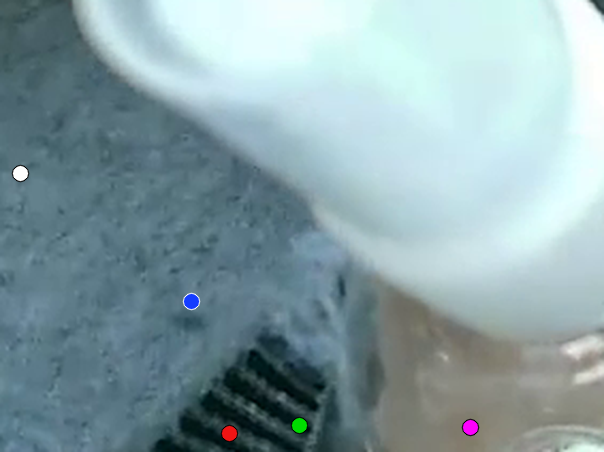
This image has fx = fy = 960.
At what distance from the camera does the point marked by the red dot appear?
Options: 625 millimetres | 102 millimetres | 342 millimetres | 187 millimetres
102 millimetres

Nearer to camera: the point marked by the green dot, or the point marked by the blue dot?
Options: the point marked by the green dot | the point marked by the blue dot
the point marked by the green dot

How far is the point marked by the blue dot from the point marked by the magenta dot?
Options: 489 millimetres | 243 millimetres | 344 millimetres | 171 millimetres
171 millimetres

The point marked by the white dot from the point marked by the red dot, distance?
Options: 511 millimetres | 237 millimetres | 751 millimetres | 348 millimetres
237 millimetres

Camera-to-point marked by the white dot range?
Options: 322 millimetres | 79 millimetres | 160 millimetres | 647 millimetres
322 millimetres

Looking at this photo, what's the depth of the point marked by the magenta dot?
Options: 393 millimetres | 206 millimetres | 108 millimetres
108 millimetres

